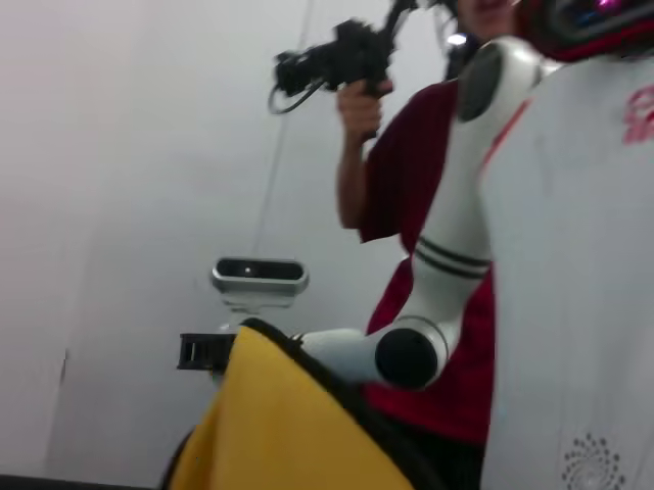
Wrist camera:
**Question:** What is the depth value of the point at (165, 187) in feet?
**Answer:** About 3.9 feet from the camera.

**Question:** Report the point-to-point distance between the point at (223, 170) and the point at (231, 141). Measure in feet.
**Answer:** Straight line: 0.2 feet.

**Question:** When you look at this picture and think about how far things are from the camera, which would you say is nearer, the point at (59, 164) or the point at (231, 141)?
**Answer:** I'd say the point at (59, 164).

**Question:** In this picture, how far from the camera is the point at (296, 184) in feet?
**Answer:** Depth: 4.5 feet.

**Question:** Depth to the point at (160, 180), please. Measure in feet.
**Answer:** Roughly 3.9 feet from the viewpoint.

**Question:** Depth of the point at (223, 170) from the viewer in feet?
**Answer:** 4.2 feet, roughly.

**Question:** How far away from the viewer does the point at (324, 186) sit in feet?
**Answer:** Somewhere near 4.6 feet.

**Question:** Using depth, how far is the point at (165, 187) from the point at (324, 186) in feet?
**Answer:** Roughly 1.2 feet.

